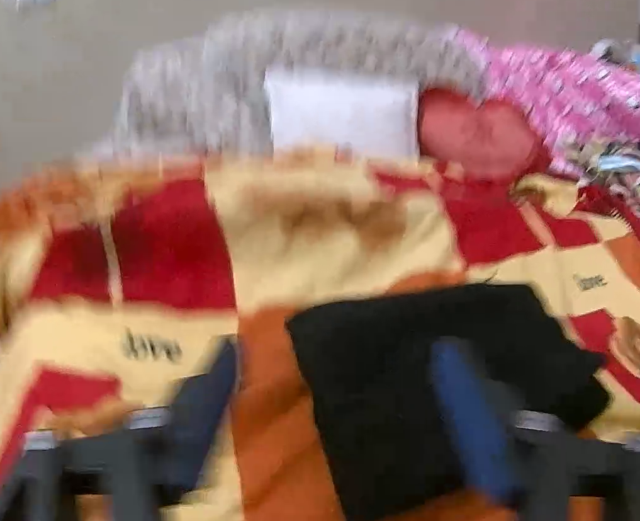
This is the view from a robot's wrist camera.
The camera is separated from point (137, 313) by 32 cm.
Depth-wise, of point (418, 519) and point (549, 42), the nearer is point (418, 519).
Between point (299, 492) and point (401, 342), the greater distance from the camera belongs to point (401, 342).
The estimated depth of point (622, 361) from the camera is 28 cm.
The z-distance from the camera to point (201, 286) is 36 cm.
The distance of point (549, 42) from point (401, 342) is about 187 cm.
